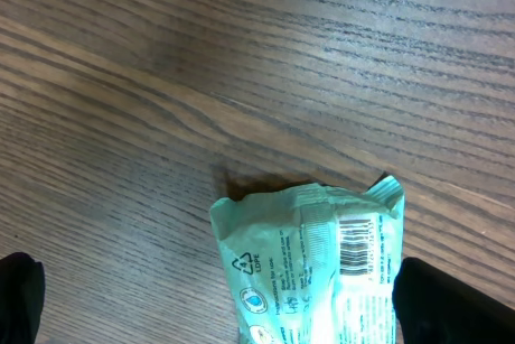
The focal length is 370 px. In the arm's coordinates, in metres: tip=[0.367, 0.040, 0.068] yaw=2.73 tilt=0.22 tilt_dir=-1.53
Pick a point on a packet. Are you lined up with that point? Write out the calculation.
Packet: pixel (308, 236)
Going straight down, the gripper lands at: (226, 177)
Gap right in the image ≈ 0.037 m
Gap up in the image ≈ -0.019 m
Image right, in the arm's axes = (cos(yaw), sin(yaw)) = (cos(2.73), sin(2.73)) = (-0.916, 0.400)
Image up, in the arm's axes = (-sin(yaw), cos(yaw)) = (-0.400, -0.916)
Move = gap right × image right + gap up × image up = 0.037 × (-0.916, 0.400) + (-0.019) × (-0.400, -0.916) = (-0.026, 0.032) m
Target = tip + move = (0.367, 0.040) + (-0.026, 0.032) = (0.341, 0.072) m
Distance to move = √((-0.026)² + 0.032²) = 0.041 m
Lined up (within 0.02 m)? 0.041 ≥ 0.02, so no
